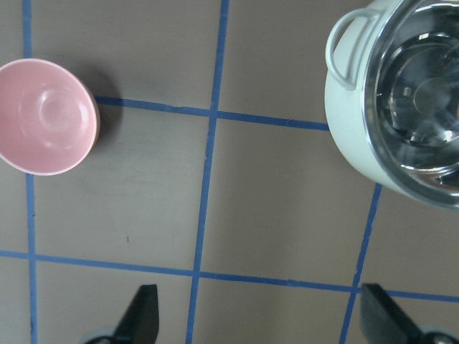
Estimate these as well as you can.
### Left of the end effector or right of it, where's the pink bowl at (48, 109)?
Left.

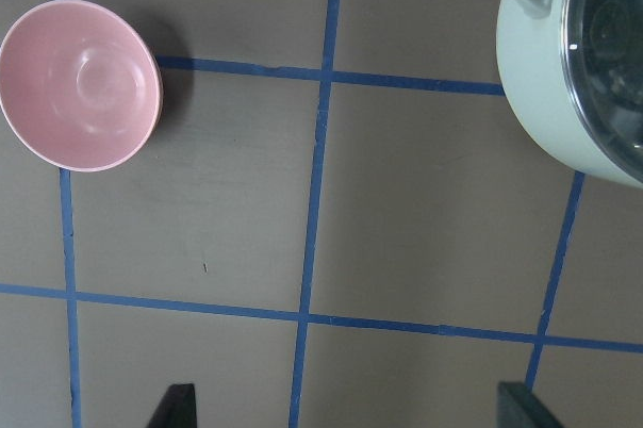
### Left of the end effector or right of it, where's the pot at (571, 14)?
Right.

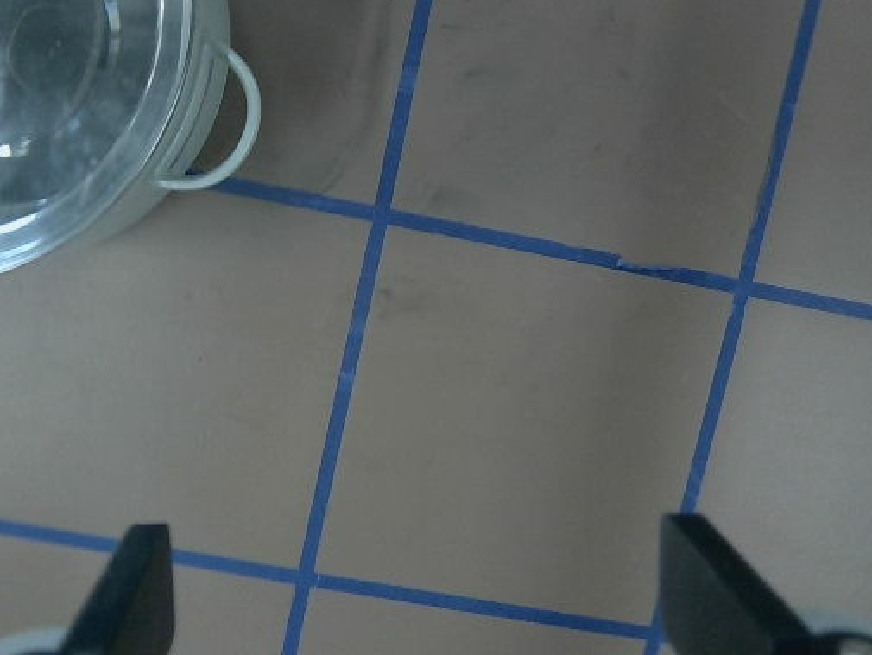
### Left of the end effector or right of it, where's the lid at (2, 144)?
Left.

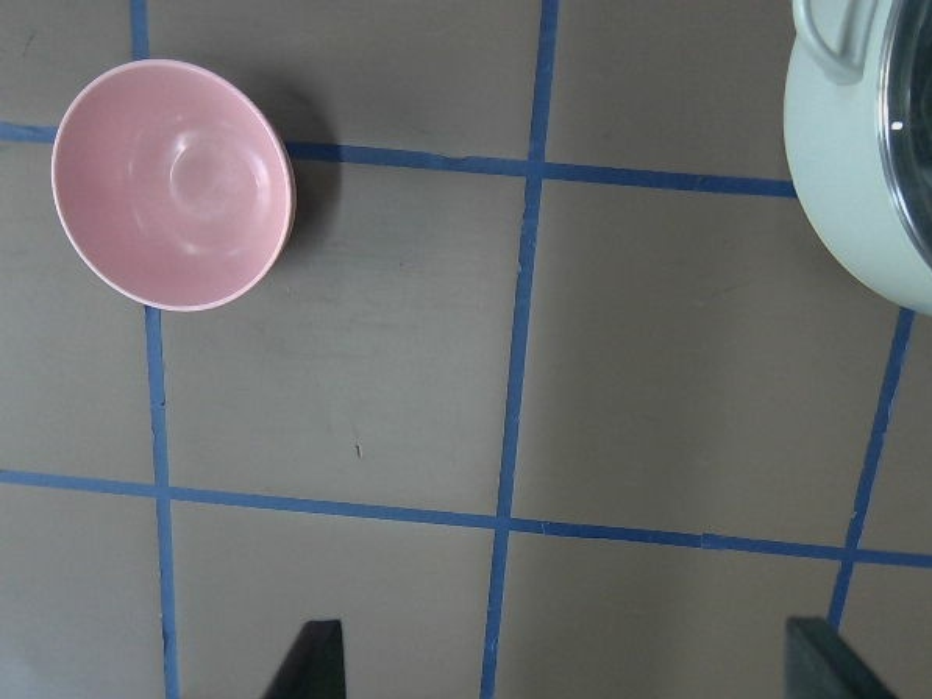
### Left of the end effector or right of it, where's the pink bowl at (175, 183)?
Left.

